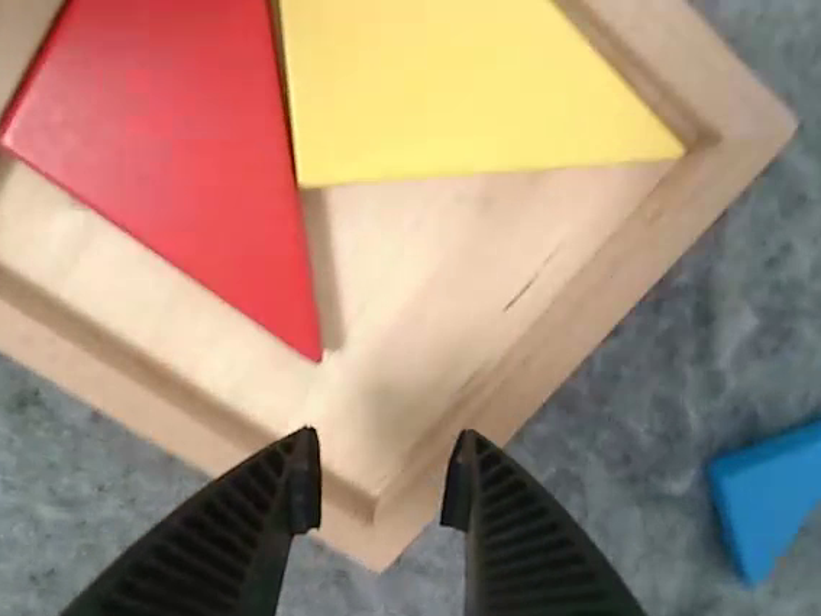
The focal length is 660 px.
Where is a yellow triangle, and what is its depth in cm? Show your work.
Position in the image: (459, 80)
Endpoints: (286, 94), (616, 70)
Size in the image = √((616 - 286)² + (94 - 70)²) = 331 px
Actual size ≈ 6.2 cm
Distance from the camera = focal length · actual size / size in the image = 660 · 6.2 / 331 = 12.4 cm
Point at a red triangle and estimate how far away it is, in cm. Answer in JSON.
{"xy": [171, 145], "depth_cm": 12.6}
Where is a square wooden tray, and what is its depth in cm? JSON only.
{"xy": [705, 161], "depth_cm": 13.1}
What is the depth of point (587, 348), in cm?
14.5
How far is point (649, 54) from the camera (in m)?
0.12
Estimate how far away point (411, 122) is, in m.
0.13
